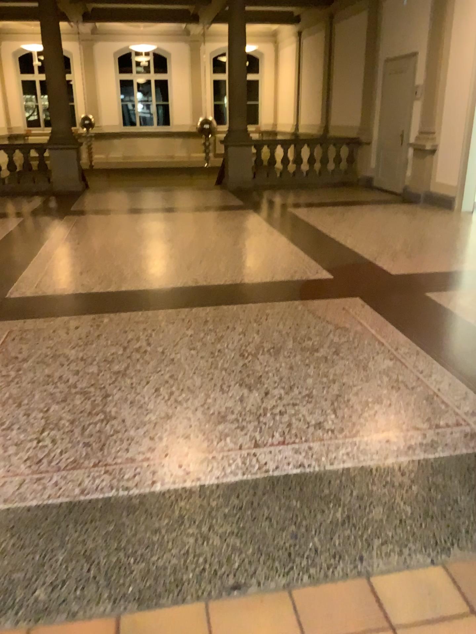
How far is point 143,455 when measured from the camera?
2.24 metres

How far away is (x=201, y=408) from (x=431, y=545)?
121cm

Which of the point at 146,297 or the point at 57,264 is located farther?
the point at 57,264

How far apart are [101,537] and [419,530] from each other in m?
1.09

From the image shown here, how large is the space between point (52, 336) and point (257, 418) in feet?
5.40

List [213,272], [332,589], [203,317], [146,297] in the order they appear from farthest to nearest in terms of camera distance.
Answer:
[213,272], [146,297], [203,317], [332,589]

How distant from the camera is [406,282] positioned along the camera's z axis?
14.6 feet

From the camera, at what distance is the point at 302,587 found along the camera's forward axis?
161cm

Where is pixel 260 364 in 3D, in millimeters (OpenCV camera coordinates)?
(135, 312, 3055)

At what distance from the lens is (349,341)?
11.0 feet

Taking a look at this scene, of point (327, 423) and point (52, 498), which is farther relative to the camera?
point (327, 423)

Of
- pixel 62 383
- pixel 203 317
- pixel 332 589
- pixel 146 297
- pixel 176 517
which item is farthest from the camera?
pixel 146 297

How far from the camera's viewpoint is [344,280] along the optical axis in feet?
14.9

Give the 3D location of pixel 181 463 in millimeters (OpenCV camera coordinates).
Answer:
(-232, 634, 2191)

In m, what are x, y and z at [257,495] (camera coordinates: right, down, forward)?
(0.08, 0.70, 2.00)

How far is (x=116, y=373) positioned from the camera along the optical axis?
2945 millimetres

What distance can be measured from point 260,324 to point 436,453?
164 centimetres

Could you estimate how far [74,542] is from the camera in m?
1.78

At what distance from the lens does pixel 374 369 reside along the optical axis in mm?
2982

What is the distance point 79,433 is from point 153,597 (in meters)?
0.99

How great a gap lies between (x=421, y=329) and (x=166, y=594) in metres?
2.49

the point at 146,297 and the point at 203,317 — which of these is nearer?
the point at 203,317

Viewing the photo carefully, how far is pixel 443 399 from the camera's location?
104 inches
